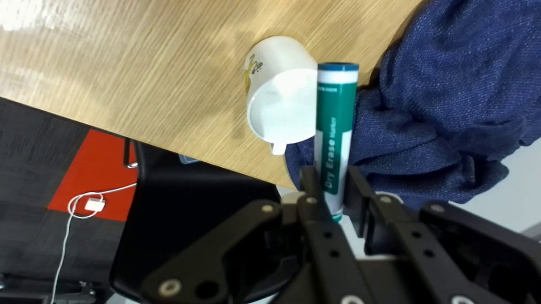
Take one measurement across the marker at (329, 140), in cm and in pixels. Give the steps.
Real size ≈ 1.8 cm
Edges: (314, 139), (350, 143)
Size in pixels = √((350 − 314)² + (143 − 139)²) = 36 px
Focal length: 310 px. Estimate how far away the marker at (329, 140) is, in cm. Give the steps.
Depth = focal length × real size / size in pixels = 310 × 1.8 / 36 = 15.5 cm
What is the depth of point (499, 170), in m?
0.40
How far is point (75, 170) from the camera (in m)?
1.32
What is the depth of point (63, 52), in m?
0.30
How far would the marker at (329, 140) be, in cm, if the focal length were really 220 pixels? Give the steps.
Depth = focal length × real size / size in pixels = 220 × 1.8 / 36 = 11.0 cm
